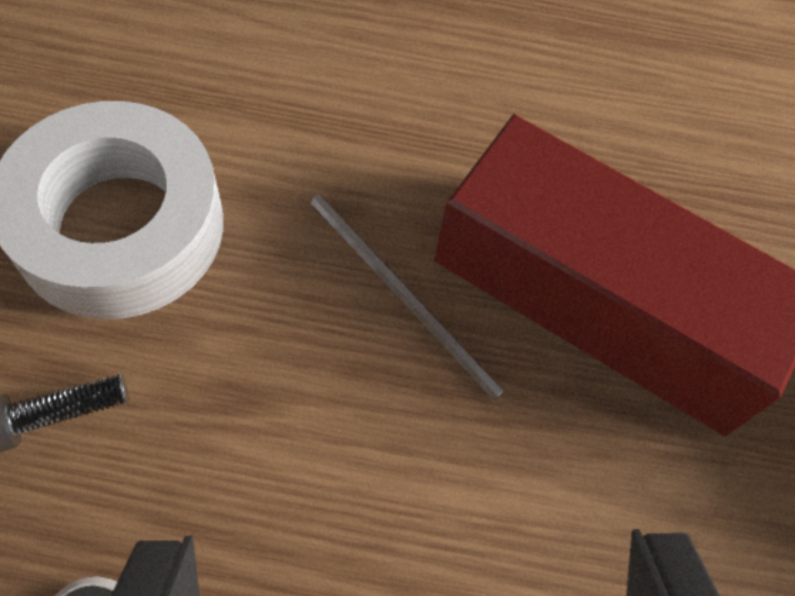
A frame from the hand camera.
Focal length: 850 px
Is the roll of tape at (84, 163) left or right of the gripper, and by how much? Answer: 8.8cm to the left.
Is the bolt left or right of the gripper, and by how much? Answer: 8.7cm to the left.
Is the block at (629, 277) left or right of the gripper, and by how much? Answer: 5.2cm to the right.
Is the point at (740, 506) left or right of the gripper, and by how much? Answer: 8.2cm to the right.
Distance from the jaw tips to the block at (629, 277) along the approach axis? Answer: 7.5cm.
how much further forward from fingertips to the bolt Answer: 6.5cm.
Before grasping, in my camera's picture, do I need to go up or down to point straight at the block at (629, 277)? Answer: Up.
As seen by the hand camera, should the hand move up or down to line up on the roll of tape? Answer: Up.
